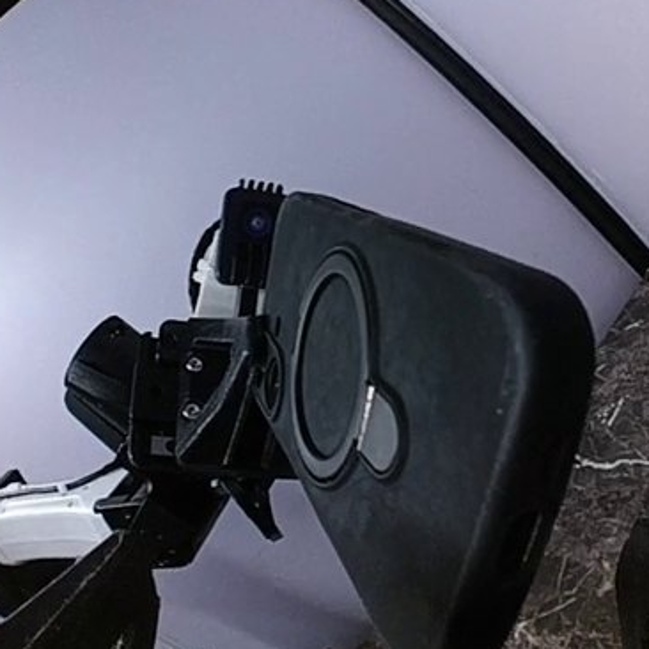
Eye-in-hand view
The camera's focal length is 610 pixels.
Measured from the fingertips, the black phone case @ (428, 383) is 0.033 meters away.
